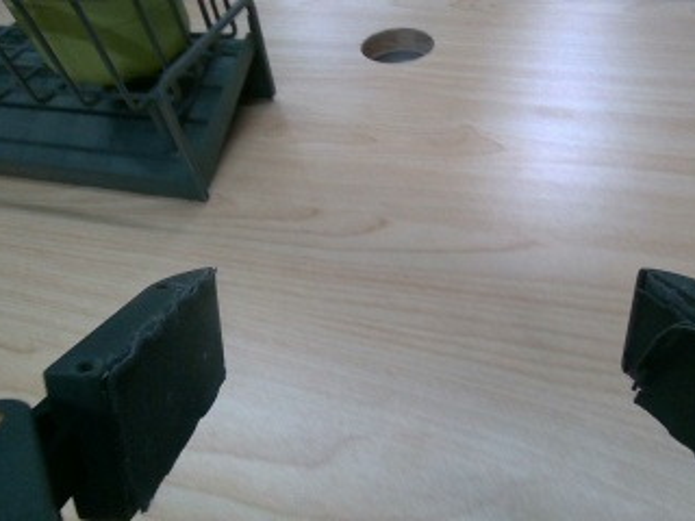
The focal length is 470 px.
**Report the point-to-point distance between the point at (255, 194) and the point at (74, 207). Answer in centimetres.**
approximately 9.6 cm

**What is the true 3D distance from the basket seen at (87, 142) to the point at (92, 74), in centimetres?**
approximately 4.7 cm

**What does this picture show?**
A robot gripper's two dark, worn fingers are open above a light wood-look table, with a dark wire rack holding something green and a round hole in the tabletop beyond them.

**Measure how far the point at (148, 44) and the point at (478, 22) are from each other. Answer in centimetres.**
approximately 22.3 cm

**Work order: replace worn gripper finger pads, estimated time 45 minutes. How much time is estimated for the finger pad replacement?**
45 minutes

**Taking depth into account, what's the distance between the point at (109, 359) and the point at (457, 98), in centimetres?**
approximately 24.9 cm

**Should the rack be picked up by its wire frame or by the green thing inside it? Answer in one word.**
Frame

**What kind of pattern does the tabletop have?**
Light wood grain

